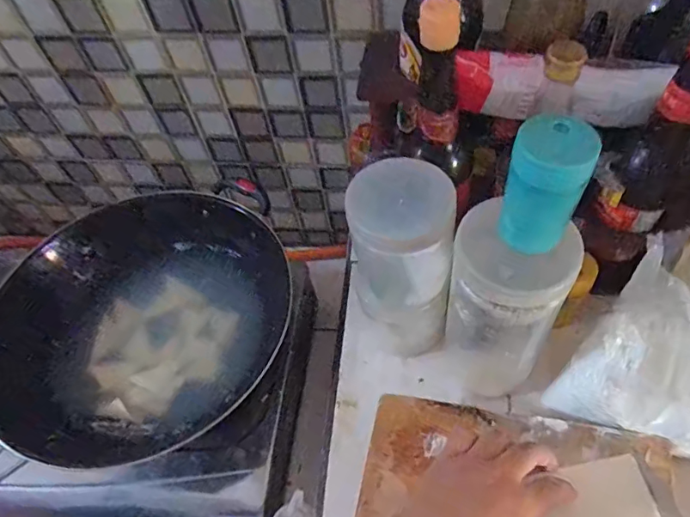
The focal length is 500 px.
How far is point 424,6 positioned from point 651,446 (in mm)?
396

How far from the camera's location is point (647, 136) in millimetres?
417

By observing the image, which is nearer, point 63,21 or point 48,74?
point 63,21

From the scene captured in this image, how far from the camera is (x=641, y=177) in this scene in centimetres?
43.4

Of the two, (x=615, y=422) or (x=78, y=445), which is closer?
(x=615, y=422)

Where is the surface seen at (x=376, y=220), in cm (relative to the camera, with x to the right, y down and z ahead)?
(2.6, -3.0, 39.6)

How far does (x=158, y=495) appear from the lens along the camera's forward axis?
57.7cm

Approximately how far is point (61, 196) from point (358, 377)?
628 mm

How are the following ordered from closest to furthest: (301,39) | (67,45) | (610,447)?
(610,447) < (301,39) < (67,45)

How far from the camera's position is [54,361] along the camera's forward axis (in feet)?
1.983

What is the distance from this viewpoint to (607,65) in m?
0.441

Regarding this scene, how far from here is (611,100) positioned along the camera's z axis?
42.6 cm

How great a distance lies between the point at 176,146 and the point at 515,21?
1.598ft

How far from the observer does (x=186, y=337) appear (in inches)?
26.49

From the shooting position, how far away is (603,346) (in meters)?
0.420

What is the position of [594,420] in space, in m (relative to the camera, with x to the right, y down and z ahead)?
(0.217, 0.141, 0.421)

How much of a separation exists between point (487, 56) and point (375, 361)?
0.320 meters

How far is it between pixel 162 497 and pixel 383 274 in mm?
371

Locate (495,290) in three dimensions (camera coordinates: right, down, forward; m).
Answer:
(0.105, 0.023, 0.343)

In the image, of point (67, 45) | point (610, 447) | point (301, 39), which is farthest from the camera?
point (67, 45)

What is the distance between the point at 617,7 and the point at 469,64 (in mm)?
165

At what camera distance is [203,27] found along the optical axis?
57.7cm

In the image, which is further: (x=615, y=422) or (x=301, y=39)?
(x=301, y=39)
